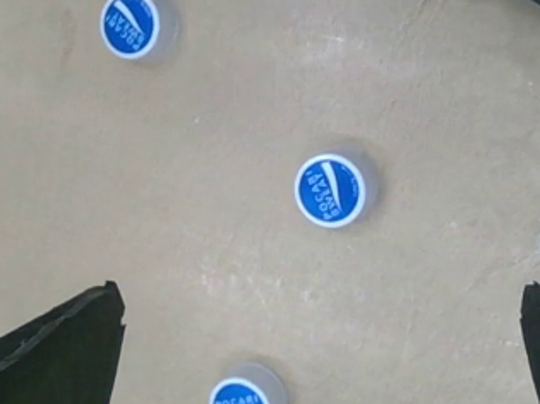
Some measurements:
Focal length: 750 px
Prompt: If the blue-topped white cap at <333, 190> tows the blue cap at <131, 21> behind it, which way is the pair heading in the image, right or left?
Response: right

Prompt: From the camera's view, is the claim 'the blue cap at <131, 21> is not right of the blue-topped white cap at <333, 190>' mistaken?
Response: no

